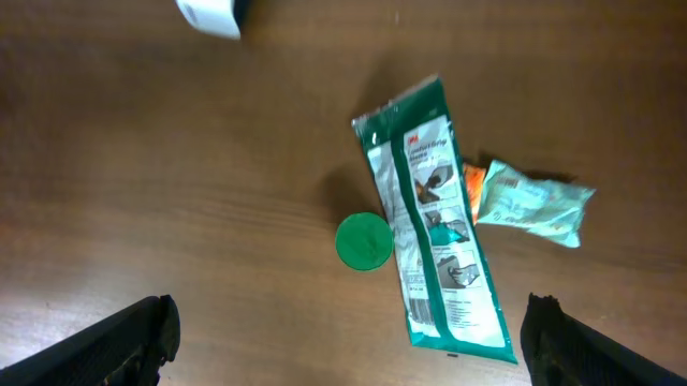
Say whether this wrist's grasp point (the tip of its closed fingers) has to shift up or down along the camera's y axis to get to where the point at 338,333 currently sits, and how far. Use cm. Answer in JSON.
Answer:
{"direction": "down", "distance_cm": 15.3}

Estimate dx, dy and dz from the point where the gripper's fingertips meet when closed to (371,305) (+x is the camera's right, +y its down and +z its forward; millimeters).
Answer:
(42, 114, 364)

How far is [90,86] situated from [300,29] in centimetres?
35.1

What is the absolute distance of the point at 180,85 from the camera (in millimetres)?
536

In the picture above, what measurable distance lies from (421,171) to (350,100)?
170 mm

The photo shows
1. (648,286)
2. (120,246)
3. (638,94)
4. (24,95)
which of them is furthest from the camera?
(24,95)

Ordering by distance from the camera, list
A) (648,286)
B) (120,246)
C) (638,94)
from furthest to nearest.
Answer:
(120,246) > (638,94) > (648,286)

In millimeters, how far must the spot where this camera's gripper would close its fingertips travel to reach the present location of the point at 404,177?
329

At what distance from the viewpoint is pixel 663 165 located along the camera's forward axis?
0.437 metres

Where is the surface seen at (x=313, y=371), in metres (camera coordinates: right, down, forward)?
(-0.035, 0.237, 0.457)

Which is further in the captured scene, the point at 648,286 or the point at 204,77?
the point at 204,77

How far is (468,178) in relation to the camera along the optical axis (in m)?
0.442

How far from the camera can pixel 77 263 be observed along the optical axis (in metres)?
0.519

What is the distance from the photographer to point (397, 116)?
16.30 inches

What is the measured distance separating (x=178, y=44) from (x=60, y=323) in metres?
0.457

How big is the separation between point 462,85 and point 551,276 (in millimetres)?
276

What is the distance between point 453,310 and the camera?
1.234ft

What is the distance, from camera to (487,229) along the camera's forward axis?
453 mm

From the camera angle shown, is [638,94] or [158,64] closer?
[638,94]

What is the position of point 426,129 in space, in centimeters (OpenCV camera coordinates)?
(9.5, -6.9, 38.3)

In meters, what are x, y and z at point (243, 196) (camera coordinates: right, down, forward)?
(-0.139, 0.007, 0.500)

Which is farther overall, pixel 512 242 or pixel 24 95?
pixel 24 95

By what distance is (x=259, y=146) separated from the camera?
1.663 feet

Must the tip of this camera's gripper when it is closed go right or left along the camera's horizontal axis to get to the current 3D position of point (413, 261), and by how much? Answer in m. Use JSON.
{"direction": "right", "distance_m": 0.090}

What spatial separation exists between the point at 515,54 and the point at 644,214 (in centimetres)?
26.4

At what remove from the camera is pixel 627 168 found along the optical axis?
442 mm

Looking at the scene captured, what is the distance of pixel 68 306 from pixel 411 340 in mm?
501
